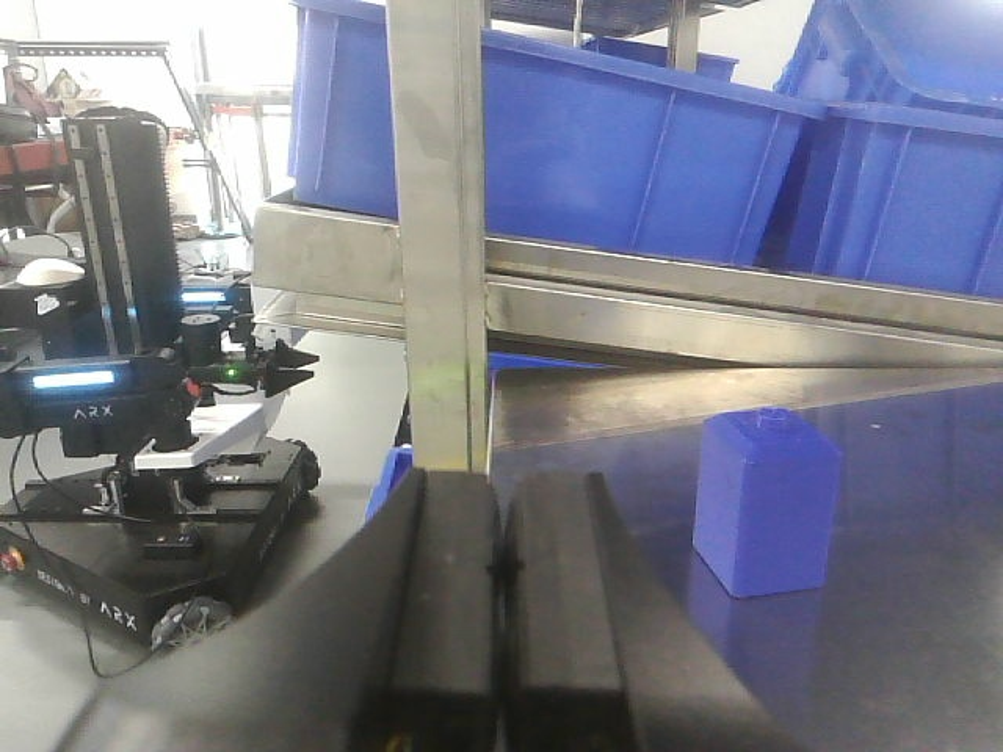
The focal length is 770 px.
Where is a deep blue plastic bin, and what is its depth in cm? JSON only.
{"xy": [900, 207], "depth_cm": 65.9}
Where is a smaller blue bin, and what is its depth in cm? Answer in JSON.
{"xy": [768, 486], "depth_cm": 32.3}
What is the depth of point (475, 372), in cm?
60.6
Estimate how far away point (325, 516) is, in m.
1.877
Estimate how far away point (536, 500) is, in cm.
10.2
